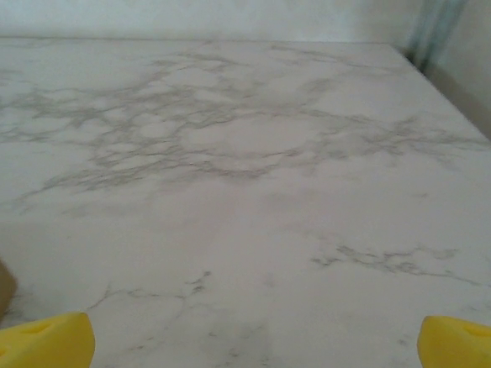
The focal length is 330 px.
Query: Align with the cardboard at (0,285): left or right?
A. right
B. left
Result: B
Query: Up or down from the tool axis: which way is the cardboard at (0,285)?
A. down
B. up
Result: A
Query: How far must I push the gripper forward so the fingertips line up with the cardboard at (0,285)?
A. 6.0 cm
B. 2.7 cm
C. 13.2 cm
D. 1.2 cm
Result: A
